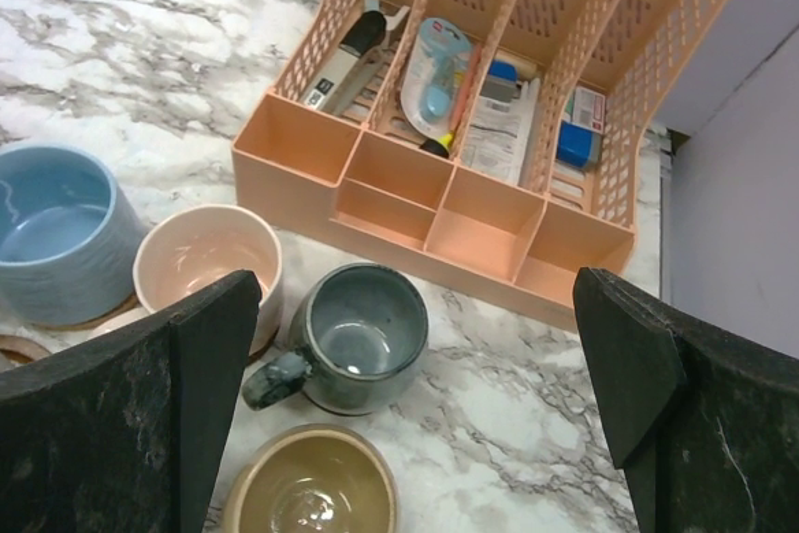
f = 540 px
does the gripper need to shift right to line up with the brown coaster located at (99, 319)
(Y/N)
N
does the gripper need to shift right to line up with the dark mug
(Y/N)
N
does the gripper need to shift right to line up with the tan cup located at (205, 243)
(Y/N)
N
Give me the range from the camera to the tan cup located at (205, 243). Answer in mm. Number only.
379
